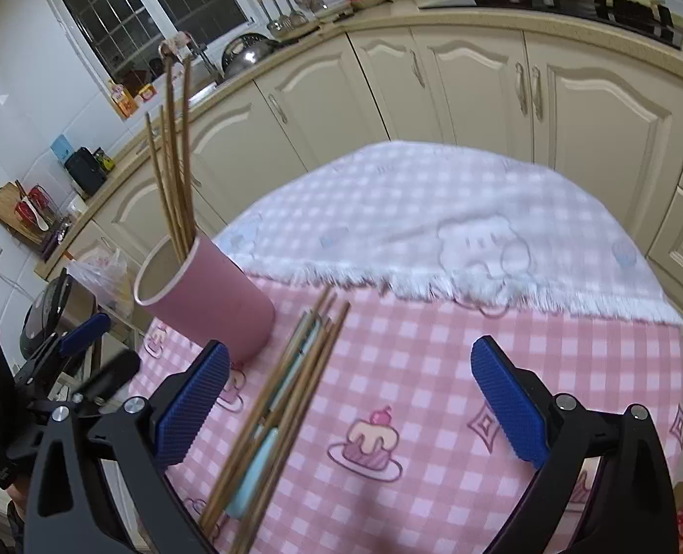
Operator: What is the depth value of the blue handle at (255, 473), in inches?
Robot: 7.5 in.
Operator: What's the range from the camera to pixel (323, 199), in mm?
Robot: 356 mm.
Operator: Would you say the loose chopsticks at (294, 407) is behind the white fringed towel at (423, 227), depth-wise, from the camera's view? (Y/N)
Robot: N.
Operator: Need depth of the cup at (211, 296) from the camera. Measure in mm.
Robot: 218 mm.
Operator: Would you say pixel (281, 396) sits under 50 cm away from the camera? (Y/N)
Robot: Y.
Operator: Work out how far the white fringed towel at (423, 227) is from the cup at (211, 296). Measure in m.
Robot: 0.190 m.
